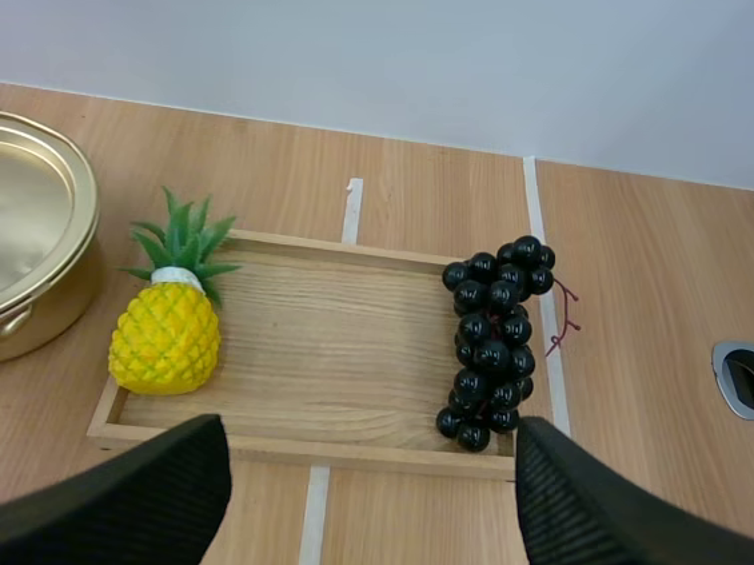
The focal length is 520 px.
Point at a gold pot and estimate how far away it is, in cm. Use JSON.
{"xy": [48, 189], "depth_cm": 32.1}
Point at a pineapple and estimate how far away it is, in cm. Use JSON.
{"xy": [164, 345], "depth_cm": 28.6}
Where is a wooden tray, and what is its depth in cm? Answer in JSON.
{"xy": [336, 371], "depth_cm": 35.5}
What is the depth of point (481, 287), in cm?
33.0
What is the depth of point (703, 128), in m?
0.485
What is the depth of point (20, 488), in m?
0.294
